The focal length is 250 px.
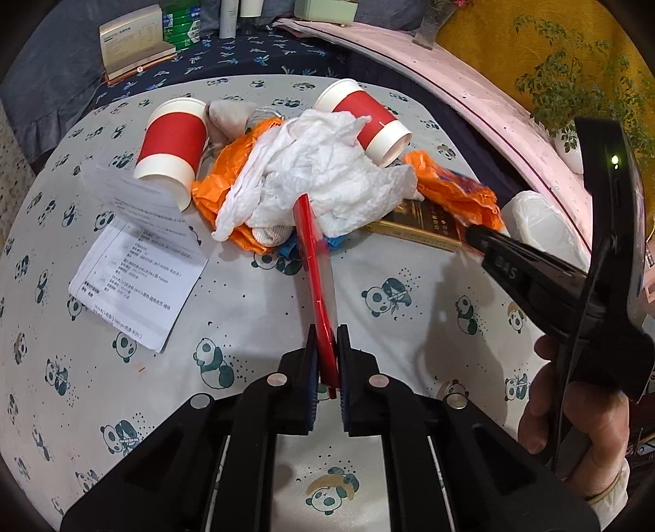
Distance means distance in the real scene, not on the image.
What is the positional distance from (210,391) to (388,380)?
110 millimetres

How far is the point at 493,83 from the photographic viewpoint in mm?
695

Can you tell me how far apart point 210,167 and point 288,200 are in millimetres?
111

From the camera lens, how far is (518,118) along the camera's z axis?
482mm

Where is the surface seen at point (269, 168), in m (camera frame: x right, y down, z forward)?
(-0.037, -0.062, 0.149)

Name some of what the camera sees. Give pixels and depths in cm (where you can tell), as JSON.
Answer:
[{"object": "flat red envelope", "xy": [315, 266]}, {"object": "printed paper sheet", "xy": [139, 270], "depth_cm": 14.2}, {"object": "panda-print tablecloth", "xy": [409, 287], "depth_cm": 18.2}, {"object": "blue scrap", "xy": [291, 246]}]

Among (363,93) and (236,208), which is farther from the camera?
(363,93)

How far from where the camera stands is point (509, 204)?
27.6 centimetres

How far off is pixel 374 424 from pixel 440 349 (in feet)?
0.407

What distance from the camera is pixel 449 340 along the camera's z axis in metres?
0.167

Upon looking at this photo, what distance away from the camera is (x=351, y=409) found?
65 millimetres

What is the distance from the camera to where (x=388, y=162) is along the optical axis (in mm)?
231

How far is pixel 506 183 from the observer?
1.483 ft

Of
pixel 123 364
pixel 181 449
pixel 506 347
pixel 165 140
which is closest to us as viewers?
pixel 181 449

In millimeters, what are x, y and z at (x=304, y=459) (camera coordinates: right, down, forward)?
(-14, 114, 116)

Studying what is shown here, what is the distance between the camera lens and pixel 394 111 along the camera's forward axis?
1.048ft

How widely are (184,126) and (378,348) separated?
215 millimetres

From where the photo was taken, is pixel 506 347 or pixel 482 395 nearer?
pixel 482 395
